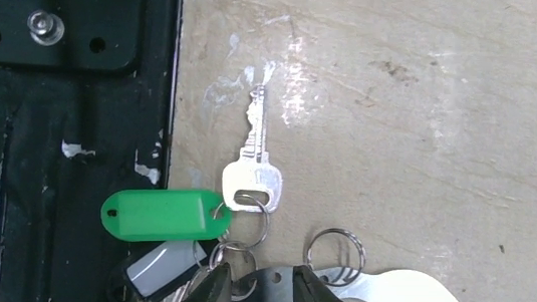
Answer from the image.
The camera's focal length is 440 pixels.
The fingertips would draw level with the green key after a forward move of 2.1cm.
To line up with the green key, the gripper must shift left.
